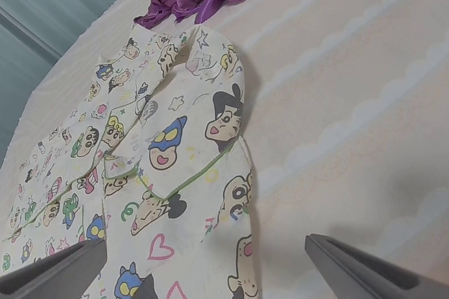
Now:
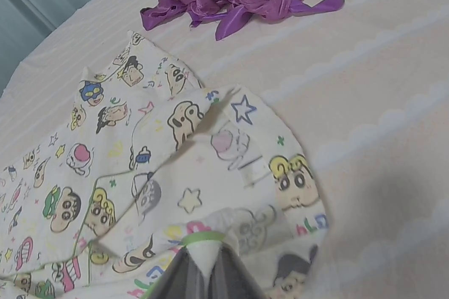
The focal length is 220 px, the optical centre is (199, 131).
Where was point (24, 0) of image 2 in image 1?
[28, 34]
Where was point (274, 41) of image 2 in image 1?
[239, 15]
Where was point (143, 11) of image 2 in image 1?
[136, 20]
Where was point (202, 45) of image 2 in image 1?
[183, 28]
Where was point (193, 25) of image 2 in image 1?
[177, 21]
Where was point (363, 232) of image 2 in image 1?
[318, 120]
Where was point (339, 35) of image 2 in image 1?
out of view
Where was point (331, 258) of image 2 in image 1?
[295, 145]
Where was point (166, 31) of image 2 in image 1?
[157, 31]
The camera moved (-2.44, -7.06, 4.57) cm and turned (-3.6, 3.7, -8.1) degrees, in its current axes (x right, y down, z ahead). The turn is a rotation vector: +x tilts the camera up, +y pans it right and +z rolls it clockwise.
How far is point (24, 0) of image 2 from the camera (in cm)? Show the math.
Same point in image 1: (28, 34)
Lens distortion: too large to triangulate
Depth ≈ 107.4 cm
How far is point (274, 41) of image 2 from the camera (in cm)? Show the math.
Same point in image 1: (239, 15)
Lens distortion: too large to triangulate
Depth ≈ 23.6 cm
